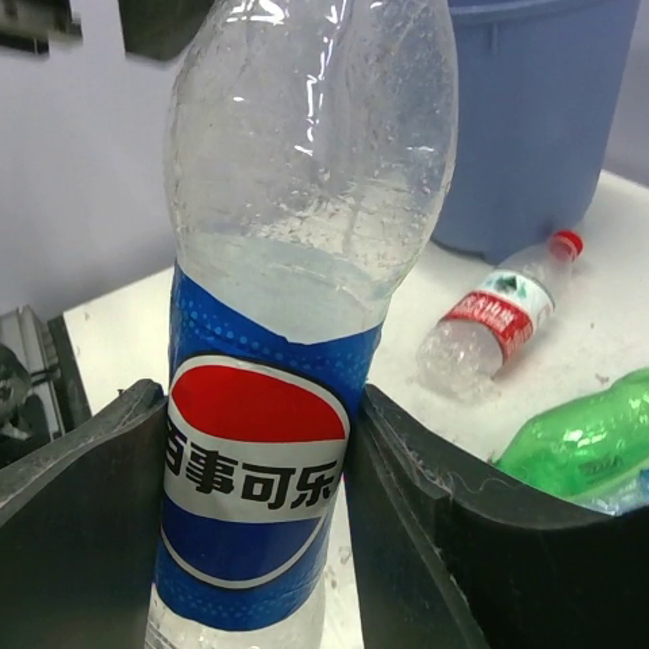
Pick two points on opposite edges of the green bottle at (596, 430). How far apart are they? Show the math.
Actual size ≈ 5.8 cm
Edge pixels: (581, 397), (617, 476)
Size in pixels = √((617 - 581)² + (476 - 397)²) = 87 px
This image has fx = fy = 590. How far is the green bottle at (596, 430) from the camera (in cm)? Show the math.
Depth = focal length · actual size / size in pixels = 590 · 5.8 / 87 = 39.3 cm
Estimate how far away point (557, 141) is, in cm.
54.1
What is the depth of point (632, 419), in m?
0.403
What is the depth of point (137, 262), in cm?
81.2
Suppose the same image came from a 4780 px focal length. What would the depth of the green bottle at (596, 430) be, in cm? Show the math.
Depth = focal length · actual size / size in pixels = 4780 · 5.8 / 87 = 318.7 cm
